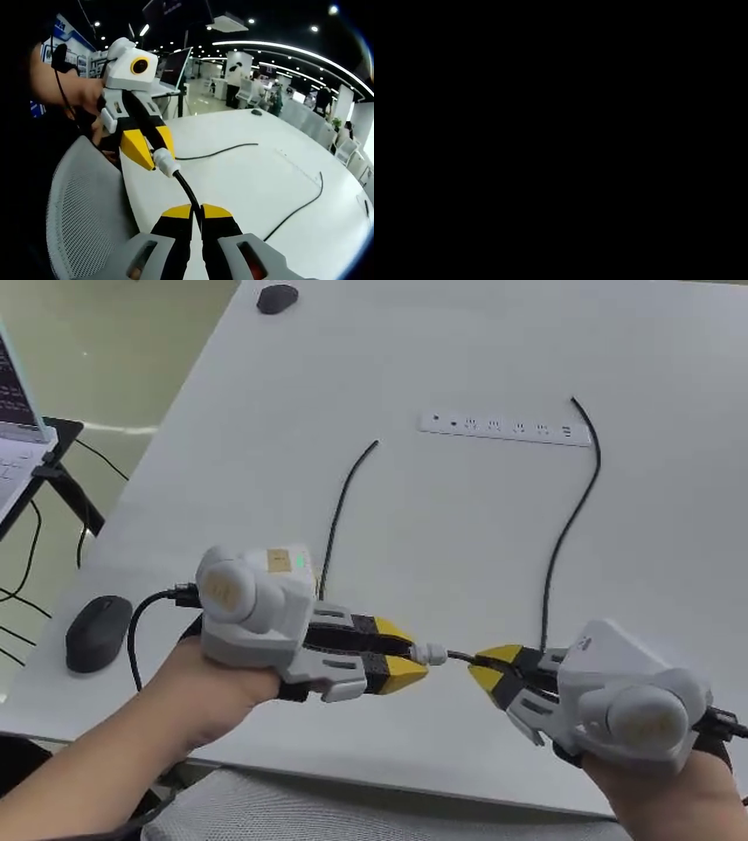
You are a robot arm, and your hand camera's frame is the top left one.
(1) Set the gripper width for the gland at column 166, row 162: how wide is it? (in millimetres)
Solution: My estimate is 19 mm.
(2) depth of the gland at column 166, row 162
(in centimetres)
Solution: Maybe 11.7 cm.
